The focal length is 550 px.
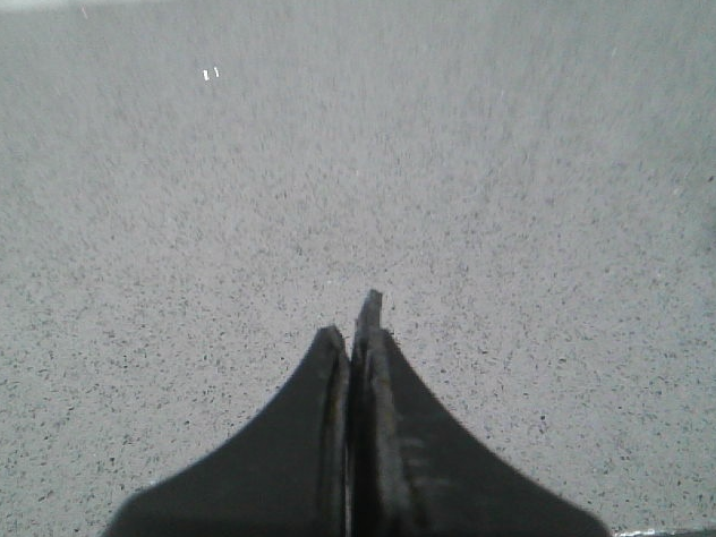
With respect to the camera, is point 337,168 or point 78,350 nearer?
point 78,350

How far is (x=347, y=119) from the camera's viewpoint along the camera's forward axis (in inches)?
20.23

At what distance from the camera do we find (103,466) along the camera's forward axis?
0.315m

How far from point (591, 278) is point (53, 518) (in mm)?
351

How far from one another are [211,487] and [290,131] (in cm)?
46.9

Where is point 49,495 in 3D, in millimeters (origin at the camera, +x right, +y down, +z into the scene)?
(-165, 121, 306)

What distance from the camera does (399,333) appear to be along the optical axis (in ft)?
1.182

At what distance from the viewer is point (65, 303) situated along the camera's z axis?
390 mm

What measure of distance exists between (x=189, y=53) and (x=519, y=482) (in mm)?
630

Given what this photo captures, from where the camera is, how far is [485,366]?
1.121 ft

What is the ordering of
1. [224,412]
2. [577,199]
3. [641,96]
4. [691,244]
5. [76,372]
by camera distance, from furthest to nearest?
[641,96] → [577,199] → [691,244] → [76,372] → [224,412]

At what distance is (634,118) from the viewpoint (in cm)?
49.3

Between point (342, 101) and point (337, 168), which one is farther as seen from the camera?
point (342, 101)

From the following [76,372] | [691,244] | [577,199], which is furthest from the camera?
[577,199]

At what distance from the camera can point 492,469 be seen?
0.071 metres

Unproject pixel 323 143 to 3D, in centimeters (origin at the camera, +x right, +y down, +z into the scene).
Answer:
(-3.1, -11.2, 49.3)

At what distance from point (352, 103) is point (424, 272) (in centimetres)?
21.9

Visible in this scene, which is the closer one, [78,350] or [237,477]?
[237,477]

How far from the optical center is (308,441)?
7.5 centimetres

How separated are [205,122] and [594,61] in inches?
15.36

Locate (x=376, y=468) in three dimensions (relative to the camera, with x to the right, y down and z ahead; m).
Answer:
(0.003, 0.028, 0.080)

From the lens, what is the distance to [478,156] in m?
0.470

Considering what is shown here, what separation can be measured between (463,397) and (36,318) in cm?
28.7
